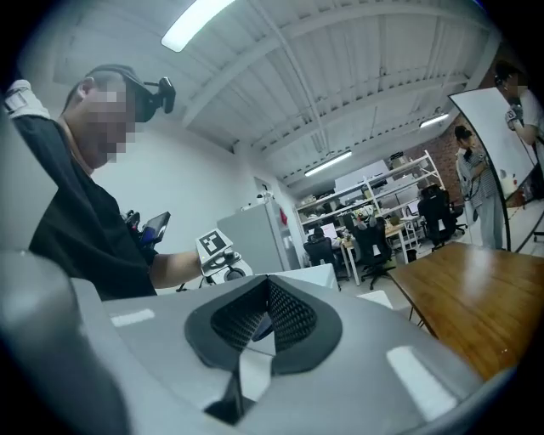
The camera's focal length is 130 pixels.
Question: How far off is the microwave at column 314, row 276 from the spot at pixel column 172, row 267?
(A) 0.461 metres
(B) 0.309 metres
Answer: A

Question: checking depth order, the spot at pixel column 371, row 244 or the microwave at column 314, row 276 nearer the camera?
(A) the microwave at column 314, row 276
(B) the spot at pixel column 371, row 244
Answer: A

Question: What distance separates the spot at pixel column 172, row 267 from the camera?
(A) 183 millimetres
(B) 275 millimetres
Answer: B

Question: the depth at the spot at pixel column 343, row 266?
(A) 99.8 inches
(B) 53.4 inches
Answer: A

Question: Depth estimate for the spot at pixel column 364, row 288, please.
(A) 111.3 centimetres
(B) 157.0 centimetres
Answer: B

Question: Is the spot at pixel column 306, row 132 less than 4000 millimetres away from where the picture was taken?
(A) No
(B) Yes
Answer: B

